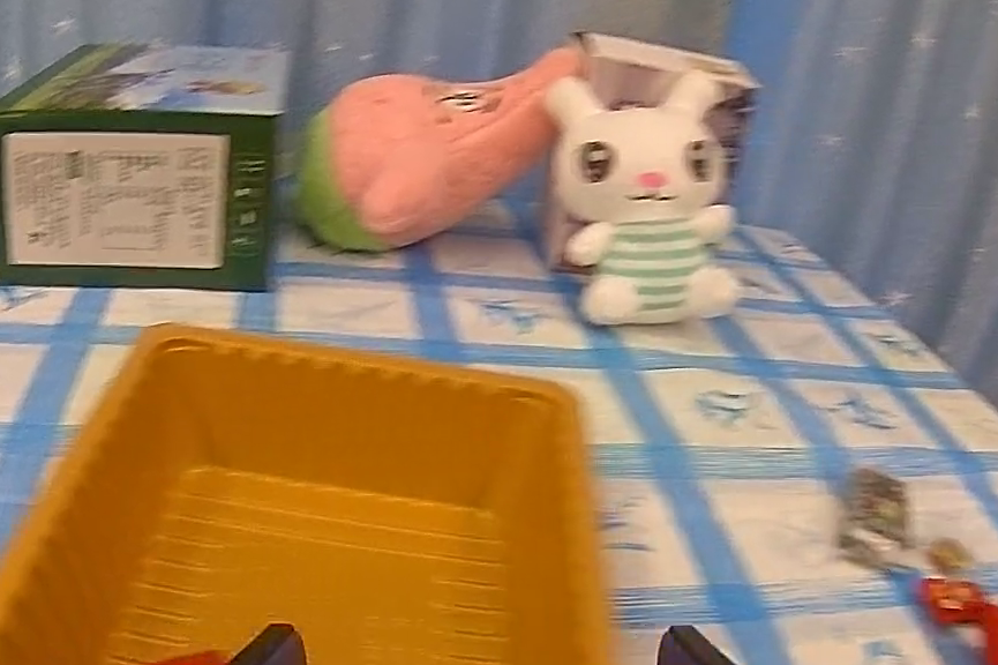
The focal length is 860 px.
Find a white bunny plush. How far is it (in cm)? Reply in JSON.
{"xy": [638, 173], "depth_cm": 57.4}
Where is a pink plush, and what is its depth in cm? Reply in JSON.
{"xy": [402, 152], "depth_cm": 60.4}
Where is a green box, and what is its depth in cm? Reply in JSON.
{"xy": [133, 163], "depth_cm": 50.9}
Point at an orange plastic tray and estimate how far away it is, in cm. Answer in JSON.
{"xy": [402, 512], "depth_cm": 42.1}
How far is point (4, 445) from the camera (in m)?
0.40
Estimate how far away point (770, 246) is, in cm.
85.4
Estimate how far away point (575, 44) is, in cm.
64.8
